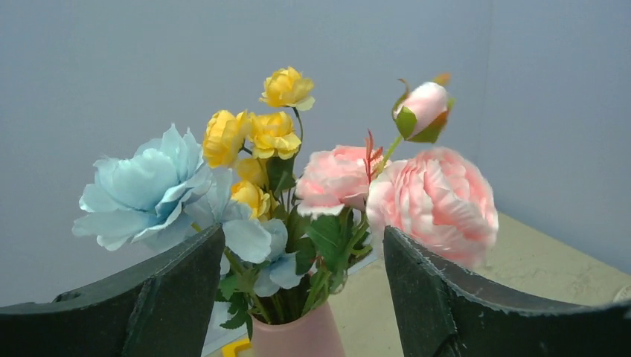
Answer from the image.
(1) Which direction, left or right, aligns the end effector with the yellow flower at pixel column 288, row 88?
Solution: left
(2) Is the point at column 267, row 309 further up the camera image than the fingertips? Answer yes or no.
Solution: no
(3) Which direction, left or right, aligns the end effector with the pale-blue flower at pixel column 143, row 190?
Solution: left
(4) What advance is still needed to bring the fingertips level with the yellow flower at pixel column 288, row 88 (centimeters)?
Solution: 21.0 cm
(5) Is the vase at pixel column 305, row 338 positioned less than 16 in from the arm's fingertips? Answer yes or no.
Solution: yes
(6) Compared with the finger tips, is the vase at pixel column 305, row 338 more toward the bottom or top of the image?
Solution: bottom
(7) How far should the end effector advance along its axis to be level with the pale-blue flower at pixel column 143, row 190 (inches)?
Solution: 0.7 in
